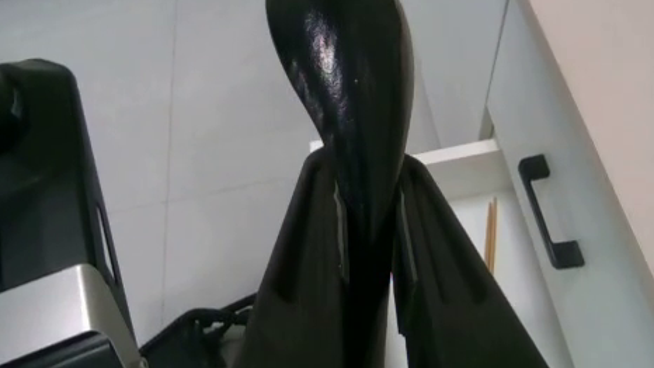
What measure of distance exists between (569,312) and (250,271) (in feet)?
2.865

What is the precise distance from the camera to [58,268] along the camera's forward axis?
331mm

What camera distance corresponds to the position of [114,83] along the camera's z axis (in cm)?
157.4

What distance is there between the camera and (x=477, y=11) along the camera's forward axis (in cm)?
50.4

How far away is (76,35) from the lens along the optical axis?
1722mm

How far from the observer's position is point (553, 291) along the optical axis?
45.9 cm

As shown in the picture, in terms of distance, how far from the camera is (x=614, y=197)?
272mm

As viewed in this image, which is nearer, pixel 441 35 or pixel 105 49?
pixel 441 35

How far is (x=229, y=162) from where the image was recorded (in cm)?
132.9

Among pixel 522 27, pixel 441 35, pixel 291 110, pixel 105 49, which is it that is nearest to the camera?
pixel 522 27

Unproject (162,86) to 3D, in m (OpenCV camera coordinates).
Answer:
(-0.546, -0.324, 1.512)

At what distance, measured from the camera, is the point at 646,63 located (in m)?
0.304

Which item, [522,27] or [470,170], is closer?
[522,27]

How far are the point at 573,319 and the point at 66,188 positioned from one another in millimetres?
448

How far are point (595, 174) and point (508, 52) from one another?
0.191 meters

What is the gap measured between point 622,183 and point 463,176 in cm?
33.2

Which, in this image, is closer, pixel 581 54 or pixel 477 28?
pixel 581 54

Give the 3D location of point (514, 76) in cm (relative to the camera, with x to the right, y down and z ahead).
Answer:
(17.8, -10.3, 43.5)

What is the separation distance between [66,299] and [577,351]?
0.434m

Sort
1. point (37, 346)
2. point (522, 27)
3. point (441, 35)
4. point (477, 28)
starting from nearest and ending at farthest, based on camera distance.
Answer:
point (37, 346) → point (522, 27) → point (477, 28) → point (441, 35)

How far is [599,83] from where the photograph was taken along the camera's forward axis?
303mm

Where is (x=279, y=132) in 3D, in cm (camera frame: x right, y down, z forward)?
(-13.6, -14.9, 132.2)

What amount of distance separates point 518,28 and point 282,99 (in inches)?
40.45
